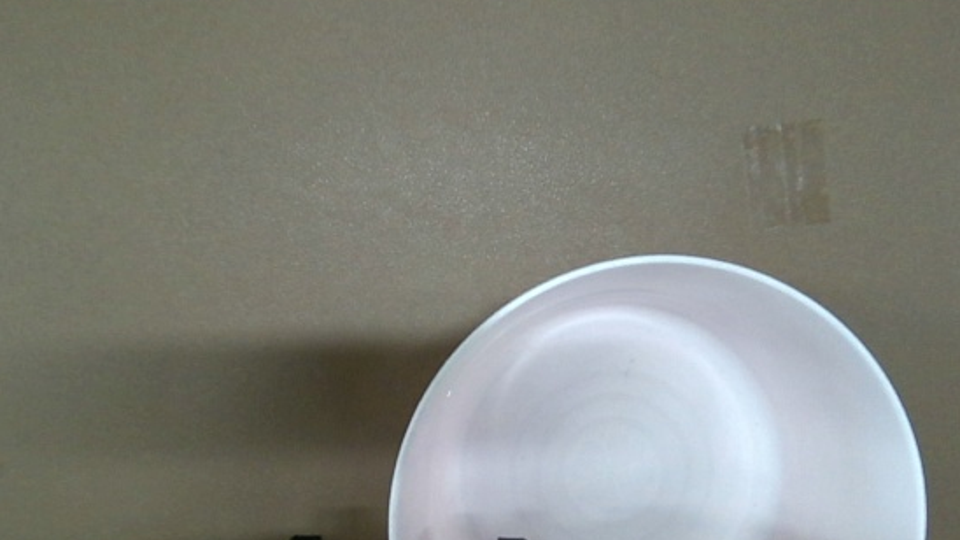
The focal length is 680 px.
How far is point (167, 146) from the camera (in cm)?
18.7
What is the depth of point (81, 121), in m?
0.186
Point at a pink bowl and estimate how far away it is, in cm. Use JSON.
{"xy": [673, 468], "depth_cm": 19.3}
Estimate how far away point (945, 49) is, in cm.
19.0
